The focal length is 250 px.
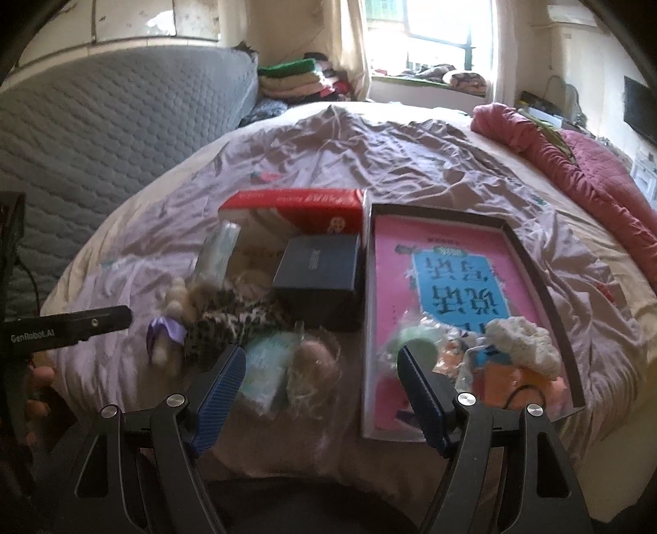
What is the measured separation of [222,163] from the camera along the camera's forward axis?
570 millimetres

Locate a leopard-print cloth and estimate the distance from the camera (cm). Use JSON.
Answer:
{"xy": [230, 325], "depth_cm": 18.8}

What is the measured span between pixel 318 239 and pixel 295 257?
0.104 feet

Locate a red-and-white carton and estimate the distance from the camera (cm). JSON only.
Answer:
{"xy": [296, 207], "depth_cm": 25.8}

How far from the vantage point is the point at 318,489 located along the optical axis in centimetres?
15.5

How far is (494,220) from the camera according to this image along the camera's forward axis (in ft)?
1.03

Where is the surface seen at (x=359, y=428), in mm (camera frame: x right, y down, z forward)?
(27, 113, 171)

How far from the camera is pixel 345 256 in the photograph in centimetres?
23.0

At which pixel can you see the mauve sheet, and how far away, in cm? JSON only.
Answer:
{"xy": [431, 148], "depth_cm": 62.1}

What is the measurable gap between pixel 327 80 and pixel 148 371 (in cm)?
207.7

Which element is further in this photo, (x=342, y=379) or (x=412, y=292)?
(x=412, y=292)

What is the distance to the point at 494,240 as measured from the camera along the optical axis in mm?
313

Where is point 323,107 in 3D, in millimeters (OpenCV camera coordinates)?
(-2, -1050, 1270)

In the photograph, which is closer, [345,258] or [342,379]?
[342,379]

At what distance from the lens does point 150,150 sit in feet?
1.96

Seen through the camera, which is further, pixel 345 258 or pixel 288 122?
pixel 288 122

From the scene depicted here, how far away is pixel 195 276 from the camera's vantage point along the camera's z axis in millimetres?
237

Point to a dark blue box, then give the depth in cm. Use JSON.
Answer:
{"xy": [316, 267], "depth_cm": 22.5}

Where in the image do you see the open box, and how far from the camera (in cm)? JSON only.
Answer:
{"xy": [518, 281], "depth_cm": 25.9}

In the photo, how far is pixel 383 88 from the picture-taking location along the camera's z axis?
210.8 centimetres

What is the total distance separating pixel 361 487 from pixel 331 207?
26.2 cm

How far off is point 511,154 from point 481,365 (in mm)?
953
